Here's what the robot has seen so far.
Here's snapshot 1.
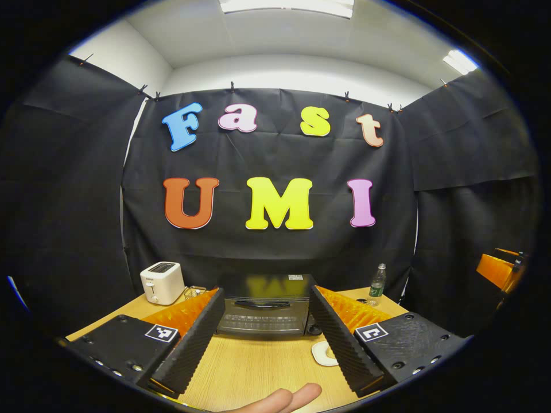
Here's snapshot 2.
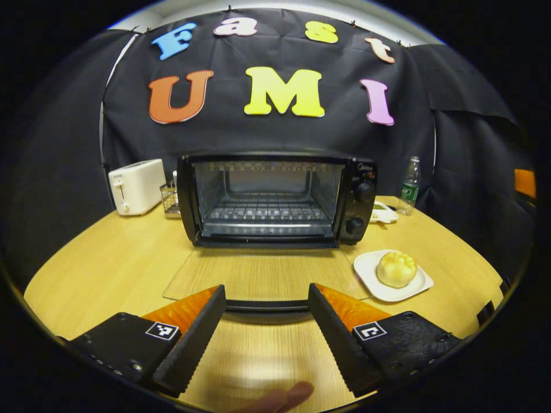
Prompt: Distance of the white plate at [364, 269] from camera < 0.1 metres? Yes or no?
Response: No

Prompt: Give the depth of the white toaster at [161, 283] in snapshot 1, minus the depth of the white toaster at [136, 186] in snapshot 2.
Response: 0.105 metres

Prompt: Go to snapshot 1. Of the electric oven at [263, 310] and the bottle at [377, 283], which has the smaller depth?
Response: The electric oven

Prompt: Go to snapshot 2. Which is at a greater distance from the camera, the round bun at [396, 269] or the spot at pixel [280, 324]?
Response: The round bun at [396, 269]

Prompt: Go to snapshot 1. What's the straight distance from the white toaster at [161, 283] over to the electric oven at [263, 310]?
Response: About 0.386 metres

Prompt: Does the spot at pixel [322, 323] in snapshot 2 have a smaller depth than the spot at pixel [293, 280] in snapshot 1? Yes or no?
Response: Yes

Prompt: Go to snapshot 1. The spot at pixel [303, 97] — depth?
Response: About 0.944 metres

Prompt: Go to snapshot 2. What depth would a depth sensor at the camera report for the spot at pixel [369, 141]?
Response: About 0.667 metres

